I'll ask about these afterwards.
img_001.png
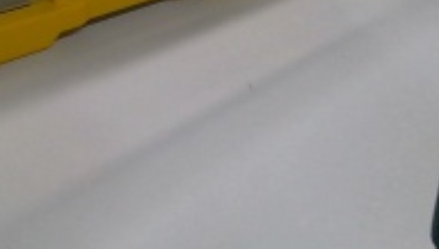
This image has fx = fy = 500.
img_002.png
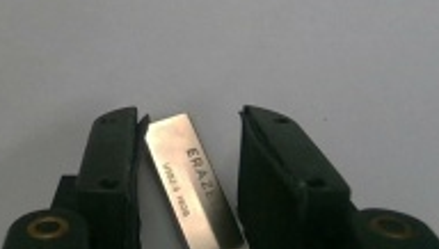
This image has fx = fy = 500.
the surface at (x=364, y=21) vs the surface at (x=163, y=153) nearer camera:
surface at (x=163, y=153)
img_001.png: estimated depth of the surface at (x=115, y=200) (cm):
21.5
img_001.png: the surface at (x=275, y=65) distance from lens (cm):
32.5
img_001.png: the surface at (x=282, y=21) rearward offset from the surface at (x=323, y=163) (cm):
11.5
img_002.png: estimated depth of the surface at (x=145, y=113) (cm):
11.9
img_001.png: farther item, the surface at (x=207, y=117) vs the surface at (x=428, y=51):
surface at (x=428, y=51)
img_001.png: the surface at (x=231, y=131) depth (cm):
26.6
